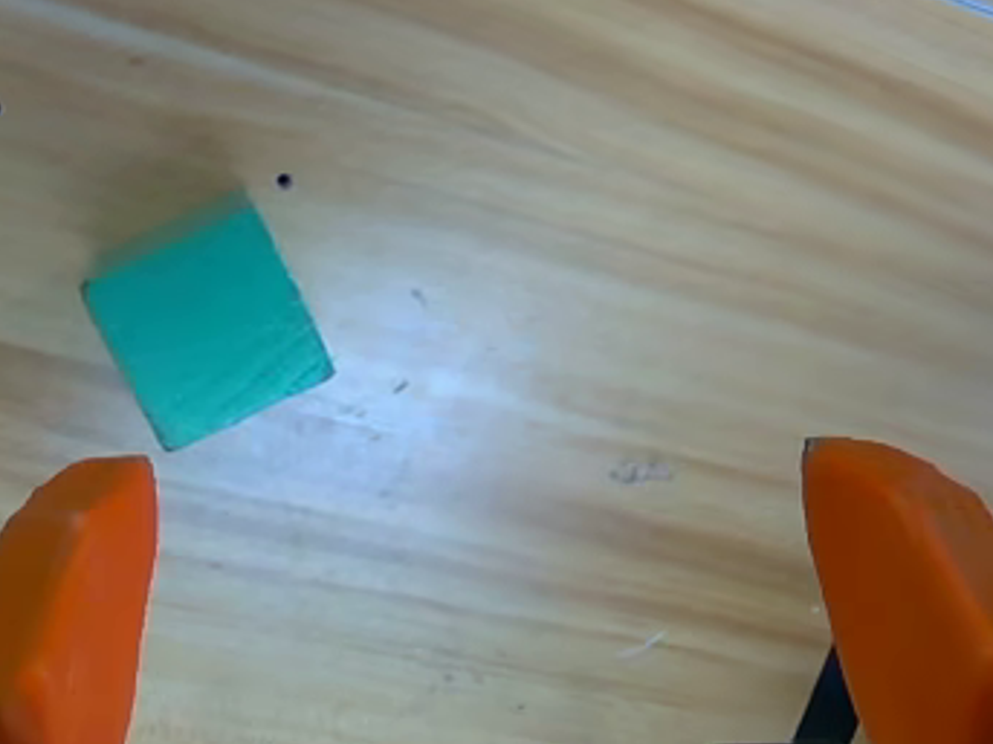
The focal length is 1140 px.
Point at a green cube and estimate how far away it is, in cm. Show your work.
Location: (206, 322)
Endpoints: (117, 366), (293, 278)
Span in the image = sqrt((293 - 117)^2 + (366 - 278)^2) = 197 px
True span ≈ 4.1 cm
Distance from the camera = focal length * true span / span in the image = 1140 * 4.1 / 197 = 23.7 cm
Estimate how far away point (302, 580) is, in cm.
30.1
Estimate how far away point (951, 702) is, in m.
0.10
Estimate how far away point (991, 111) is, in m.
0.30
